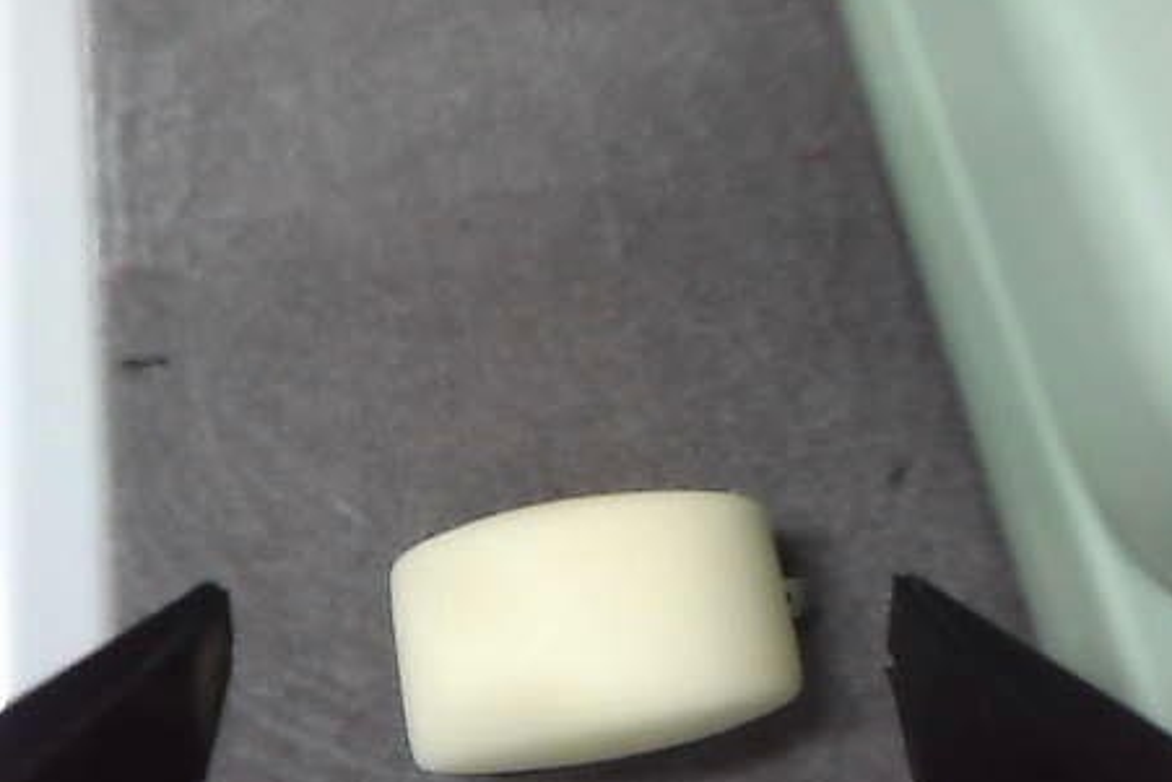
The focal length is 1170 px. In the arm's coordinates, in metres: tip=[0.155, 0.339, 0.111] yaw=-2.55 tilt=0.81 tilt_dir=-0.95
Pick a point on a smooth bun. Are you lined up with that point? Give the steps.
Smooth bun: pixel (596, 630)
Going straight down, the gripper lands at: (573, 686)
Gap right in the picture: about 0.003 m
Gap up in the picture: about 0.008 m
Picture right, in the arm's axes = (cos(yaw), sin(yaw)) = (cos(-2.55), sin(-2.55)) = (-0.830, -0.558)
Picture up, in the arm's axes = (-sin(yaw), cos(yaw)) = (0.558, -0.830)
Move = gap right * picture right + gap up * picture up = 0.003 * (-0.830, -0.558) + 0.008 * (0.558, -0.830) = (0.002, -0.008) m
Target = tip + move = (0.155, 0.339) + (0.002, -0.008) = (0.157, 0.331) m
Length of the move = sqrt(0.002^2 + (-0.008)^2) = 0.008 m
Lined up (within 0.02 m)? 0.008 < 0.02, so yes
